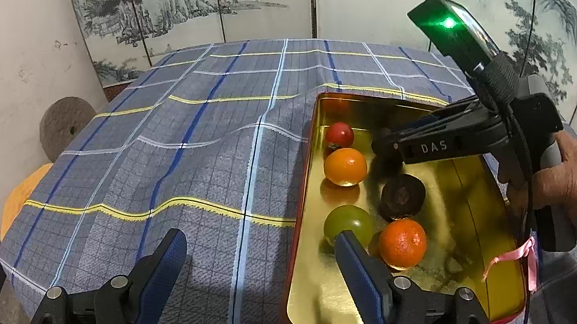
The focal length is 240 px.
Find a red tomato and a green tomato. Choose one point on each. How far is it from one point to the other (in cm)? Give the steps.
Red tomato: at (339, 133), depth ~ 23.7 cm
Green tomato: at (347, 224), depth ~ 15.6 cm
Gap across the image ~ 7.6 cm
Depth gap = 23.7 - 15.6 = 8.1 cm
Distance = sqrt(gap across the image**2 + depth gap**2) = sqrt(7.6**2 + 8.1**2) = 11.1 cm
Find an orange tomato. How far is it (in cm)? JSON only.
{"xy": [344, 166], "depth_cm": 20.1}
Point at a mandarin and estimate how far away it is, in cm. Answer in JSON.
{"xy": [402, 242], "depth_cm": 14.3}
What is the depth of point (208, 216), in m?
0.188
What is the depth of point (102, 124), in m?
0.369
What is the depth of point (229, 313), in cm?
13.8
